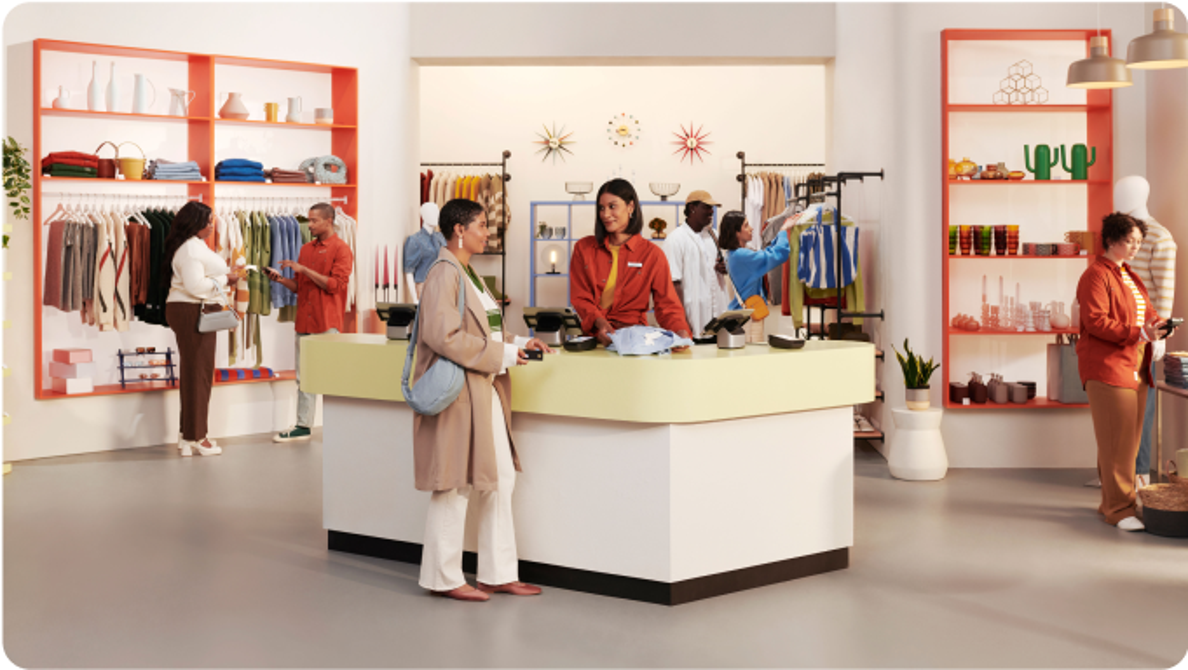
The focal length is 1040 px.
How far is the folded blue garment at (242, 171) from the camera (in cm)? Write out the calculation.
Edges: (215, 170), (263, 172)
Actual size ≈ 35.4 cm
Apparent size = sqrt((263 - 215)^2 + (172 - 170)^2) = 48 px
Depth = focal length * actual size / apparent size = 1040 * 35.4 / 48 = 767.0 cm
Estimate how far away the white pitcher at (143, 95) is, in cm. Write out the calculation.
Edges: (143, 74), (139, 113)
Actual size ≈ 27.6 cm
Apparent size = sqrt((143 - 139)^2 + (113 - 74)^2) = 39 px
Depth = focal length * actual size / apparent size = 1040 * 27.6 / 39 = 736.0 cm
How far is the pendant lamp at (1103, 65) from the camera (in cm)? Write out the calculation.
Edges: (1067, 71), (1130, 71)
Actual size ≈ 33.9 cm
Apparent size = 1130 - 1067 = 63 px
Depth = focal length * actual size / apparent size = 1040 * 33.9 / 63 = 559.6 cm
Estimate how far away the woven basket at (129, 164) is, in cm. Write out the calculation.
Edges: (132, 141), (132, 179)
Actual size ≈ 26.8 cm
Apparent size = 179 - 141 = 38 px
Depth = focal length * actual size / apparent size = 1040 * 26.8 / 38 = 733.5 cm
